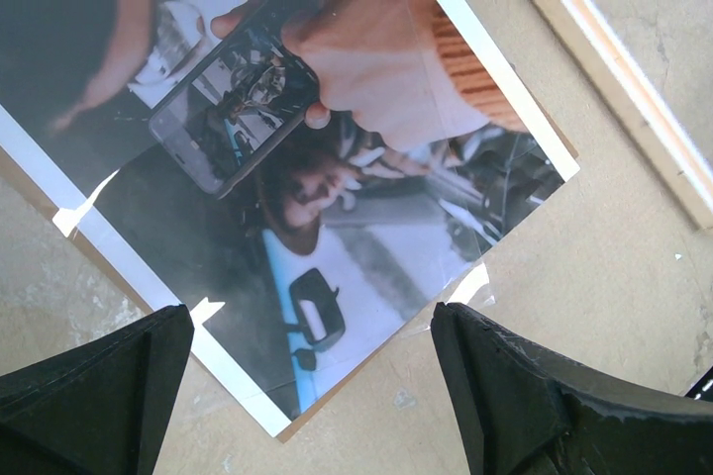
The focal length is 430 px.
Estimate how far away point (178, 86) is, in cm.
27.1
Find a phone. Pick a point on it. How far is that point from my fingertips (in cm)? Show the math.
Where the fingertips would meet: pixel (314, 313), depth ≈ 14.8 cm
Phone: pixel (233, 109), depth ≈ 27.7 cm
Ahead = object depth - fingertip depth = 27.7 - 14.8 = 12.9 cm
Right of the fingertips ≈ -6.0 cm
Down from the fingertips ≈ -11.1 cm
Total distance = √(ahead² + right² + down²) = √(12.9² + (-6.0)² + (-11.1)²) = 18.0 cm
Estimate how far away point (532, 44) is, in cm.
31.1
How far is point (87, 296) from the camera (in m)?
0.273
